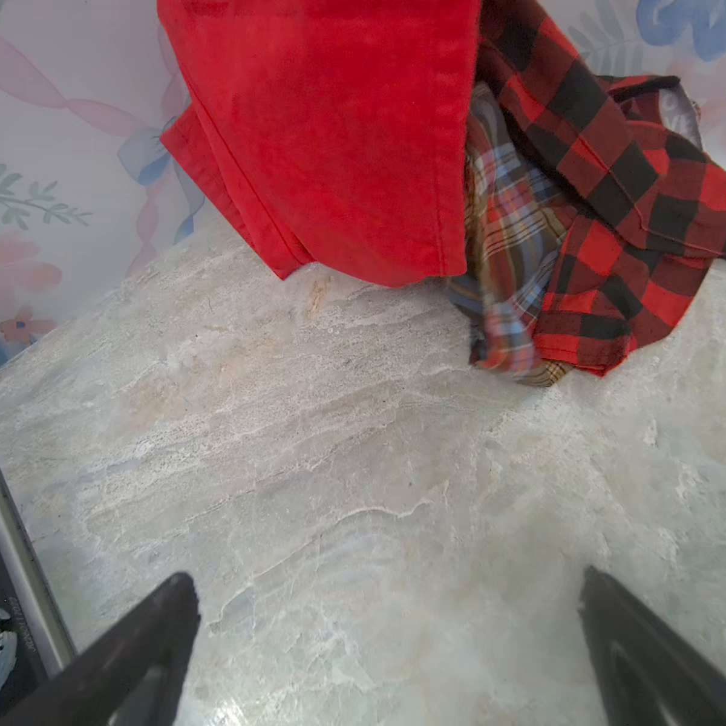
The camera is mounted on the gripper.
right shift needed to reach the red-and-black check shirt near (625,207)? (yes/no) yes
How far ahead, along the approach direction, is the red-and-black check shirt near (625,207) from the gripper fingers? about 11.8 inches
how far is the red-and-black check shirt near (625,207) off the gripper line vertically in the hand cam 1.6 inches up
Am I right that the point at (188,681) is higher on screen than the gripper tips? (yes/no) no
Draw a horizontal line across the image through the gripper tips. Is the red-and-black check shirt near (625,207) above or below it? above
